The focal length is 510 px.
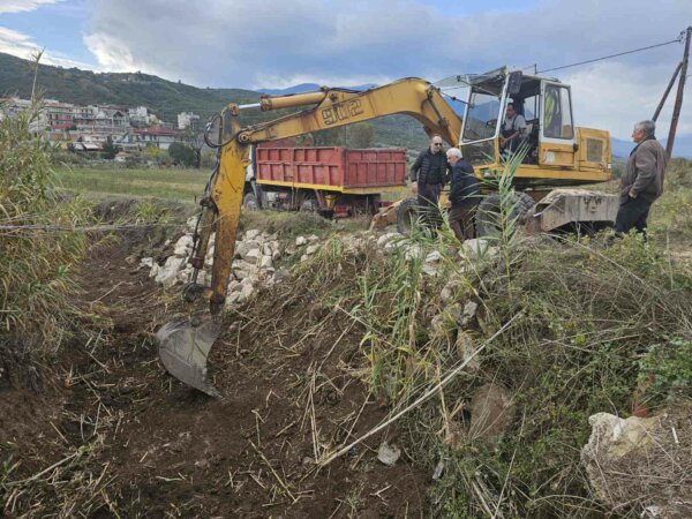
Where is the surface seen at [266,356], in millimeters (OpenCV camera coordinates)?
(-719, 887, 4664)

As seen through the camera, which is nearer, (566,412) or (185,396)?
(566,412)

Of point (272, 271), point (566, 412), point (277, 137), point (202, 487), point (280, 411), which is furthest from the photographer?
point (272, 271)

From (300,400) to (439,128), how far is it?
477 cm

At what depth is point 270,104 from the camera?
466cm

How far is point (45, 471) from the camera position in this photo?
325 cm

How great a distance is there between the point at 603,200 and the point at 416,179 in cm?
236

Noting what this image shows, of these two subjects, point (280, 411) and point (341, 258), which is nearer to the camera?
point (280, 411)

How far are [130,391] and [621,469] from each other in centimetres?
363

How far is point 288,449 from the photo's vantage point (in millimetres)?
3553

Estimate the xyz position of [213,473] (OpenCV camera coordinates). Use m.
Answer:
(-0.88, 1.42, 3.41)

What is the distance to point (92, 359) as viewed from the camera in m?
4.56

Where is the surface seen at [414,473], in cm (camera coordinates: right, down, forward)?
(42, 130, 311)

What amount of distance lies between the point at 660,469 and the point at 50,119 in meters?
5.12

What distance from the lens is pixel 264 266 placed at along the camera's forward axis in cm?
669

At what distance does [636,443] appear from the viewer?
2.38 m

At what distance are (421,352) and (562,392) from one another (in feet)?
3.29

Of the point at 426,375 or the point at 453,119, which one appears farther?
the point at 453,119

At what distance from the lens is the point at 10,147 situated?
3.99 metres

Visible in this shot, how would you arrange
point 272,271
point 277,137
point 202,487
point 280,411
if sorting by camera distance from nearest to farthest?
point 202,487
point 280,411
point 277,137
point 272,271

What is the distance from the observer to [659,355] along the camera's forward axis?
2.75 m

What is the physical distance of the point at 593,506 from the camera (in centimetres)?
245

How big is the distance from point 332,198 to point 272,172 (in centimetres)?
230
